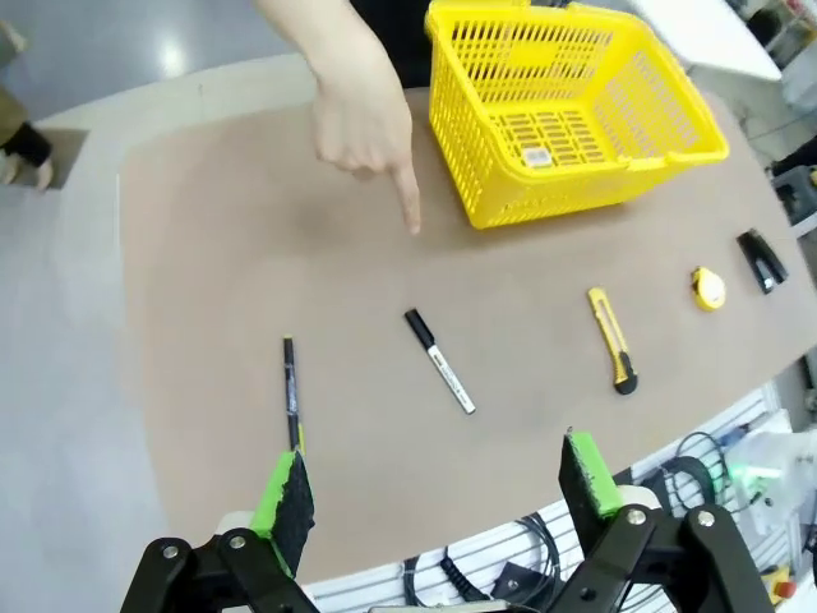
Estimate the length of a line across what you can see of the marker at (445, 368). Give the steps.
True span ≈ 13.6 cm
Endpoints: (408, 310), (473, 411)
Span in the image = sqrt((473 - 408)^2 + (411 - 310)^2) = 120 px
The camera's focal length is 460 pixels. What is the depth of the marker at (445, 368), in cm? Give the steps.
Distance from the camera = focal length * true span / span in the image = 460 * 13.6 / 120 = 52.1 cm
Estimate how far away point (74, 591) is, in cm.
100.9
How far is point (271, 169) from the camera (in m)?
0.556
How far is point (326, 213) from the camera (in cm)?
55.1
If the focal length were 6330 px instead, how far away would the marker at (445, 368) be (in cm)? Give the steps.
Distance from the camera = focal length * true span / span in the image = 6330 * 13.6 / 120 = 717.4 cm
